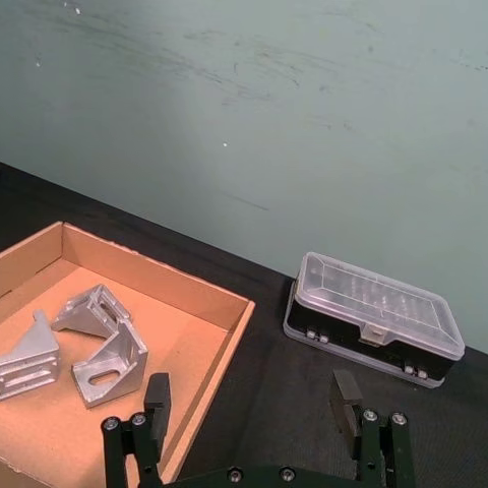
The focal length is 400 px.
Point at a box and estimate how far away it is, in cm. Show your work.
Pixel: (367, 317)
Endpoints: (292, 290), (463, 352)
Apparent size = sqrt((463 - 292)^2 + (352 - 290)^2) = 182 px
Actual size ≈ 15.9 cm
Distance = focal length * actual size / apparent size = 400 * 15.9 / 182 = 34.9 cm
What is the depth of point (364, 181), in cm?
66.1
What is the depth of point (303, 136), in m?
0.663
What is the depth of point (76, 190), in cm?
87.4
